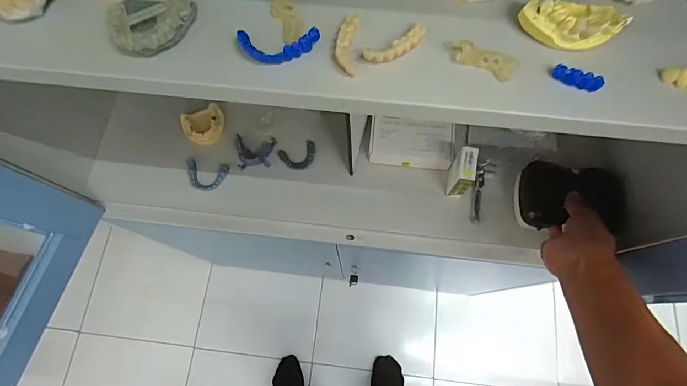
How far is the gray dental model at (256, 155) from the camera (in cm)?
67.8
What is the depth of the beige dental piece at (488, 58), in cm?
26.4
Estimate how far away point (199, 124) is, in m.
0.672
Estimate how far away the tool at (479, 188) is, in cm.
65.1
